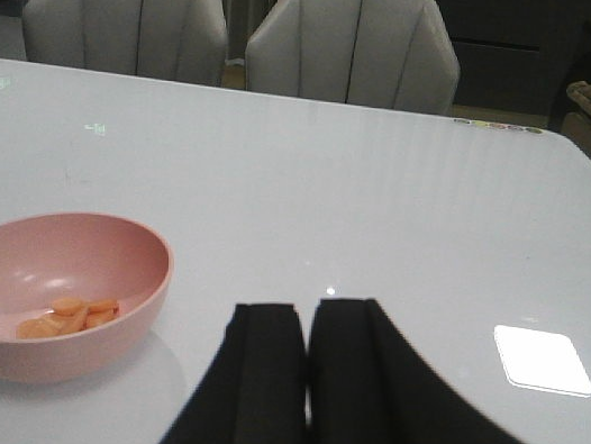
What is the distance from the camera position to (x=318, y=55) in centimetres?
128.9

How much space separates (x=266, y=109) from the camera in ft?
2.71

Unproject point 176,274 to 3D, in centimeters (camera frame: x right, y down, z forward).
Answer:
(-9.3, 4.1, 43.6)

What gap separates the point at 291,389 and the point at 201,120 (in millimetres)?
695

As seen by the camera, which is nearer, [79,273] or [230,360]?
[230,360]

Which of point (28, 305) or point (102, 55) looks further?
point (102, 55)

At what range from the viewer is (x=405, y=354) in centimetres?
9.9

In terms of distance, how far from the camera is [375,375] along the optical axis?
9.8 cm

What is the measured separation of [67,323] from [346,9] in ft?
3.65

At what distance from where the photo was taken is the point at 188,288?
422 mm

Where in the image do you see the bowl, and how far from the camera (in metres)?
(49,296), 0.380 metres

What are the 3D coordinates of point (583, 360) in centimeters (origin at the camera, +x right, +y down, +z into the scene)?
(20.5, 9.8, 40.3)

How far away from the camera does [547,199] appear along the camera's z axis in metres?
0.64

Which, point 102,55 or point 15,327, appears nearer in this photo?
point 15,327

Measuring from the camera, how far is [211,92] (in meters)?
0.87

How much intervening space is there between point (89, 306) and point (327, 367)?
30.8cm

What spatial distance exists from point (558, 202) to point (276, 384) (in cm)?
62.9

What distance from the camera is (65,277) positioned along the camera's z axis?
0.39 meters
